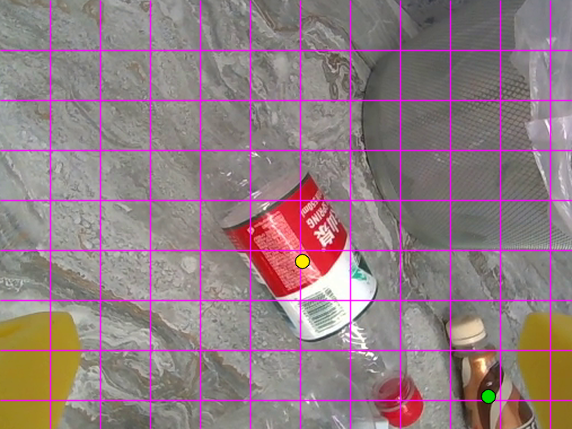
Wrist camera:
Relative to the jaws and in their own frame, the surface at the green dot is 16.7 cm right, 26.6 cm down and 19.0 cm forward.
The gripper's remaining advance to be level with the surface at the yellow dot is 14.6 cm.
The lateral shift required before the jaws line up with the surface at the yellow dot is 0.4 cm right.
